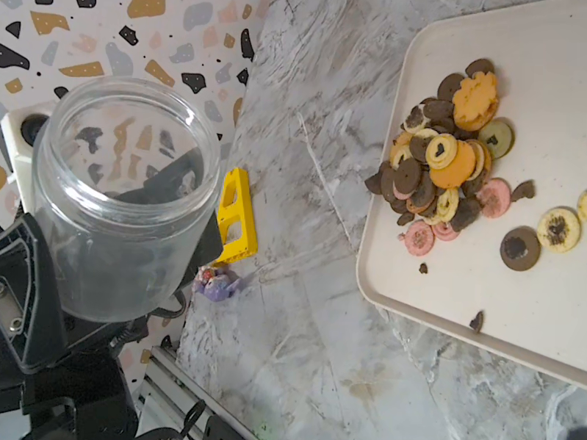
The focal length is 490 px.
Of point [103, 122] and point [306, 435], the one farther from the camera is point [306, 435].
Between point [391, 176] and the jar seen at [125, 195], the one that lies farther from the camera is point [391, 176].
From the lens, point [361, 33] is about 58.1 cm away.
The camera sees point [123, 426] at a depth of 40.0 cm.
